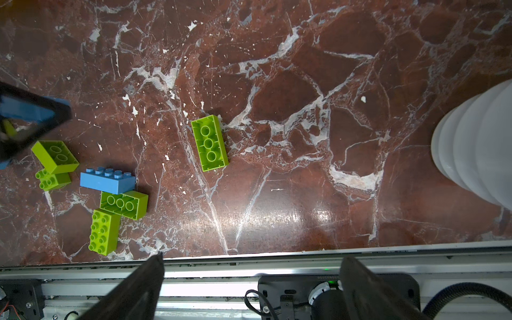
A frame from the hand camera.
To move the studded blue brick seen at (102, 179) toward the middle of the image, do I slide it right or left?
right
With x increasing toward the image's left edge, which of the green brick seen at (207, 131) or the studded blue brick seen at (102, 179) has the larger x?
the studded blue brick
In a horizontally mirrored copy of this shot, the green brick seen at (207, 131) sits on which side of the lime brick seen at (105, 220), right or left?
left
